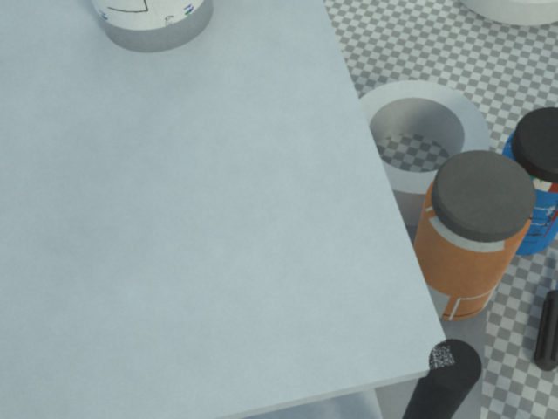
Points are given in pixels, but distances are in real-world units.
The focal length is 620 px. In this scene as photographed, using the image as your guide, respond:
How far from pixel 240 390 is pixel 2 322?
0.098 metres

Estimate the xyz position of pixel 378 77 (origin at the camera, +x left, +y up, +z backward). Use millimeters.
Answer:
(-96, 126, -598)

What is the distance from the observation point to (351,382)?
0.222m

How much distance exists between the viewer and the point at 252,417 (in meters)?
0.430

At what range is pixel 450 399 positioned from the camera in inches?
9.03

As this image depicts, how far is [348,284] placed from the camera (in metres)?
0.242

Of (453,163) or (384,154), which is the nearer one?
(453,163)

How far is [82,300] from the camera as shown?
24.6cm

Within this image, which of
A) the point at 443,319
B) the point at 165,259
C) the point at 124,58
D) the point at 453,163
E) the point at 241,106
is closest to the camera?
the point at 165,259

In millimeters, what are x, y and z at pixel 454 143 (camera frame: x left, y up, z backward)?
(-148, 55, -526)

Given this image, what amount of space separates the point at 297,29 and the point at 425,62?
31.9cm

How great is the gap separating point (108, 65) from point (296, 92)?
0.318 feet

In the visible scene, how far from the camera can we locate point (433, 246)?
39.2cm

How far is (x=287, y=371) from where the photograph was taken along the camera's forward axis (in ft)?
0.742

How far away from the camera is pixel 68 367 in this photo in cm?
23.2

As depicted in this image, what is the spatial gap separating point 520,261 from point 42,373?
378 mm

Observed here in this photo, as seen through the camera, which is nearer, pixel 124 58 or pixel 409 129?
pixel 124 58
